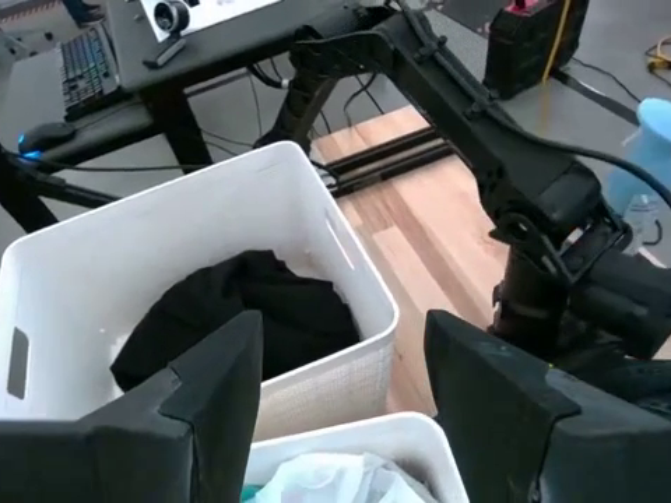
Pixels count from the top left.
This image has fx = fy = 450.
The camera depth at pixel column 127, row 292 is 60 cm.
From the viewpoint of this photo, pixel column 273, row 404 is 37 cm away.
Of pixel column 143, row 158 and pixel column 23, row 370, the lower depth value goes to pixel column 23, row 370.
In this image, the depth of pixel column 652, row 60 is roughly 248 cm.
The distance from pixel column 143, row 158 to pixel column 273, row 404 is 83 cm.
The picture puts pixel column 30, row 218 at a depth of 59 cm.
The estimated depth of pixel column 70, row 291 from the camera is 54 cm.
